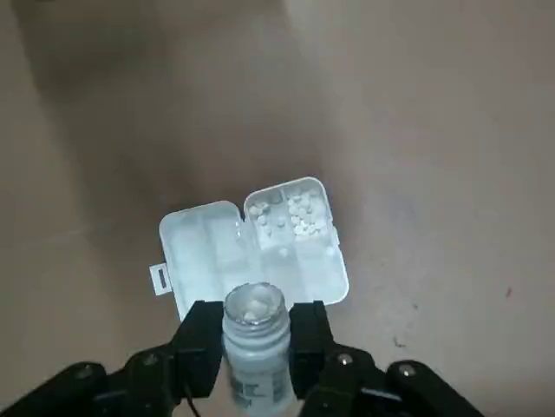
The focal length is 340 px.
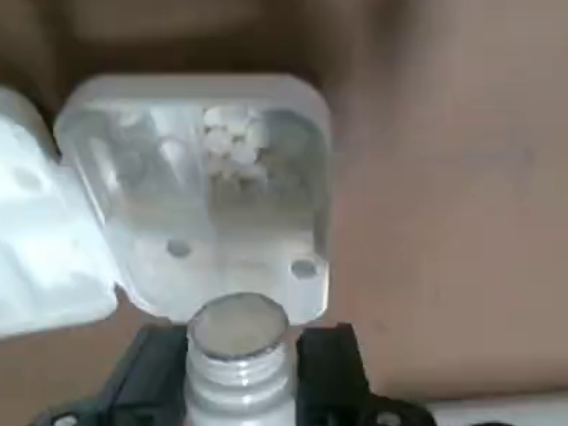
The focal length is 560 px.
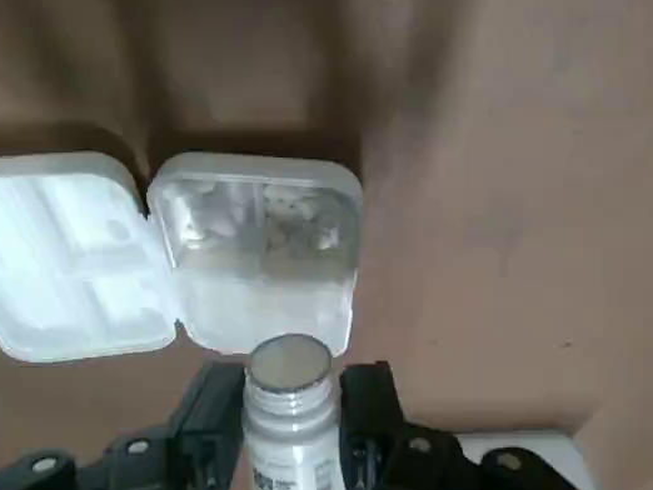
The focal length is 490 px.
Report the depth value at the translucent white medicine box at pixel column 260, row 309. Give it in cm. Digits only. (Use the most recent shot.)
21.0
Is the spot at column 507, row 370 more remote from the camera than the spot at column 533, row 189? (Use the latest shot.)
Yes
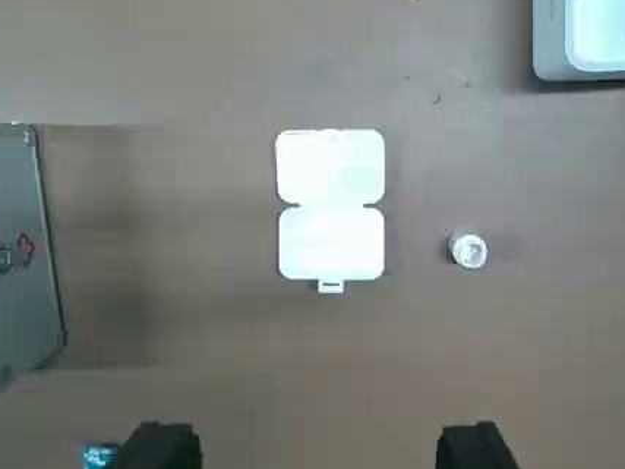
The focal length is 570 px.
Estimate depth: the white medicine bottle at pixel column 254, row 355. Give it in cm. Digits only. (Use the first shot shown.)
11.8
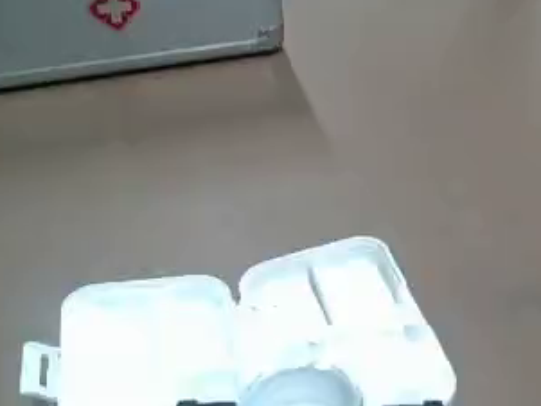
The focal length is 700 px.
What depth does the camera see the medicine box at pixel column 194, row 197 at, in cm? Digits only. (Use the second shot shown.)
17.1
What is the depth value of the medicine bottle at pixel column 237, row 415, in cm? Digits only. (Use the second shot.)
12.1
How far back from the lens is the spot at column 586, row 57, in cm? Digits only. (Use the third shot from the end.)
14.8
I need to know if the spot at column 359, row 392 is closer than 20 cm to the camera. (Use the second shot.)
Yes
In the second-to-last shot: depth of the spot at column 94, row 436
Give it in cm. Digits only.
67.7
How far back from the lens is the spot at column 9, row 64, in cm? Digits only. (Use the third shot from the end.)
14.3
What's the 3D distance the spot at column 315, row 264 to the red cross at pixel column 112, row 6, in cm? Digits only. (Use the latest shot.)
27.4
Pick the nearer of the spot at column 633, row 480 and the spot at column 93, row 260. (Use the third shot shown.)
spot at column 93, row 260
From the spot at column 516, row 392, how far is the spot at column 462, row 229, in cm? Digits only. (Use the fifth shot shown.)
11.2
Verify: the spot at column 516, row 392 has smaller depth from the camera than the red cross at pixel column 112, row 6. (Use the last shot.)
Yes
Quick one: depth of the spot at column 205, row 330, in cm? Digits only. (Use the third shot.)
22.4
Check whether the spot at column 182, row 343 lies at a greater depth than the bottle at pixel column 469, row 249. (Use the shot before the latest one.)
Yes
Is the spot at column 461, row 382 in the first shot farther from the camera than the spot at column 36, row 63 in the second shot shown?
Yes
